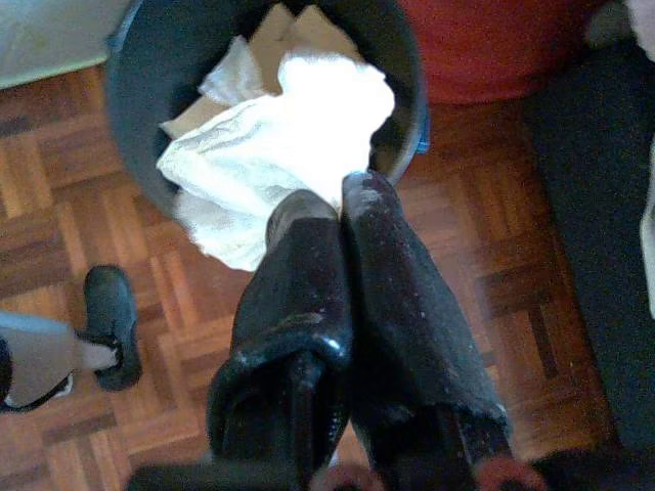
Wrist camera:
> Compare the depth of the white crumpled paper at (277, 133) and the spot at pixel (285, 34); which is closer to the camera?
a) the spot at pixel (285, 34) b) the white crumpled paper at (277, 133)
b
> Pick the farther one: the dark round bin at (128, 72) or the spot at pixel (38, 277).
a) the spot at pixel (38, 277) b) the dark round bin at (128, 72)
a
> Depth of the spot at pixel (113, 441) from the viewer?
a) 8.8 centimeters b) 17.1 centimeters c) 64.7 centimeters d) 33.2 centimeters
c
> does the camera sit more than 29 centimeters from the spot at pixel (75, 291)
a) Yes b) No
a
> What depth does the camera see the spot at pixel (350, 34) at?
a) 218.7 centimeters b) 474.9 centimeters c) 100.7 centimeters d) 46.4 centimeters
d
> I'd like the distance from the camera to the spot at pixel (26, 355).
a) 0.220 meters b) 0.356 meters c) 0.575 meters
b
